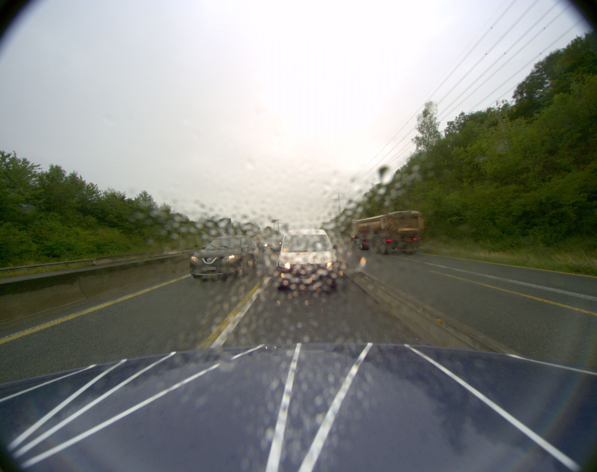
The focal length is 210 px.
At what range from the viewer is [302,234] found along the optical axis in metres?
7.50

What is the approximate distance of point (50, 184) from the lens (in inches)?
1219

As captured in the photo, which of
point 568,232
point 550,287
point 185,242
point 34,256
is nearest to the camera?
point 550,287

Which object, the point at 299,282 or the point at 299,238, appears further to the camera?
the point at 299,238

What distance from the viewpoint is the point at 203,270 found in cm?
728

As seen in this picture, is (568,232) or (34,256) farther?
(34,256)

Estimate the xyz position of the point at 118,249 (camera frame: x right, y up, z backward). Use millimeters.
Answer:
(-27400, -1644, -31605)

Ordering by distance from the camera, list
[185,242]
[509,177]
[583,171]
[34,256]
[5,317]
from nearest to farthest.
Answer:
[5,317]
[583,171]
[509,177]
[34,256]
[185,242]

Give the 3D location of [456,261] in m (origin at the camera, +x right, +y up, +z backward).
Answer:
(8.39, -1.23, -11.22)

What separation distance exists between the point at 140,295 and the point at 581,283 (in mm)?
13217

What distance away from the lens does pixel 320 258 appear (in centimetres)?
603

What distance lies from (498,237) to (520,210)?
6.00 ft

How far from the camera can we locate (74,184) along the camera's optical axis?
34312mm

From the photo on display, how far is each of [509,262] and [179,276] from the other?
15.3 m

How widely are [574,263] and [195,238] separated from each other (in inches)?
2652

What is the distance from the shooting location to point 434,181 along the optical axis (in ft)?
89.0

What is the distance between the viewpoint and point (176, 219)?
52759 mm

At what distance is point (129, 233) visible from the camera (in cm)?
3975

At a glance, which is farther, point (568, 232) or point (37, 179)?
point (37, 179)

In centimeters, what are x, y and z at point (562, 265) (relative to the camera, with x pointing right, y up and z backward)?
(1003, -102, -800)

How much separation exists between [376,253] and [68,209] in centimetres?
4224

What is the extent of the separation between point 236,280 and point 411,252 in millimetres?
10141

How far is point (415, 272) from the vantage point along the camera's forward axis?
28.6ft
